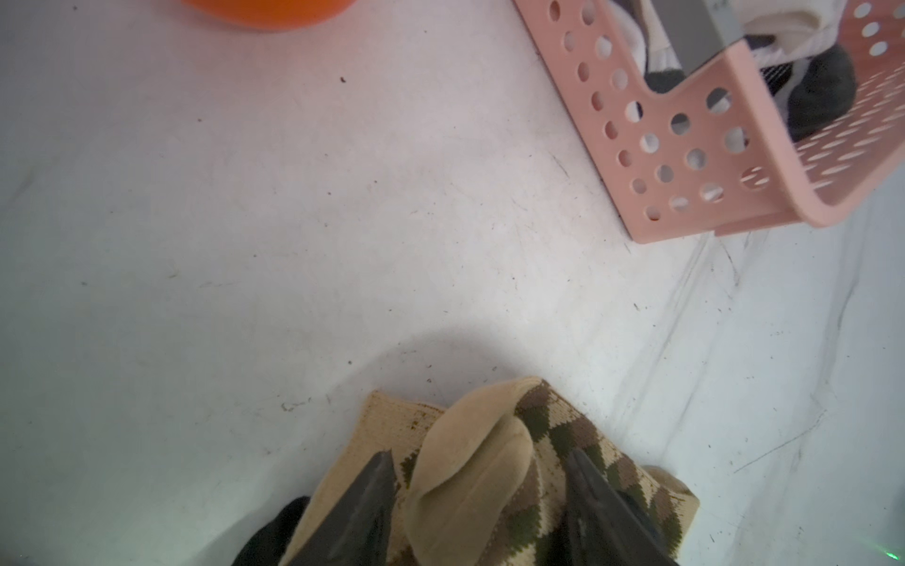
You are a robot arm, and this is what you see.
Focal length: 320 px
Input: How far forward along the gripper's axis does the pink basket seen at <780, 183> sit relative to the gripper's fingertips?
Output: Around 0.046 meters to go.
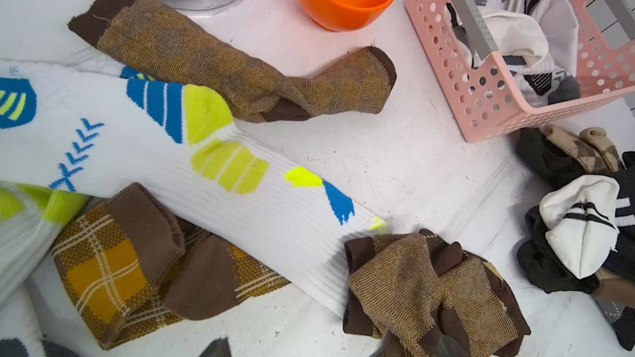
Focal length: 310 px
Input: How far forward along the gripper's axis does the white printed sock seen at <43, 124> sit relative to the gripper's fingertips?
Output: Around 0.129 meters to go.
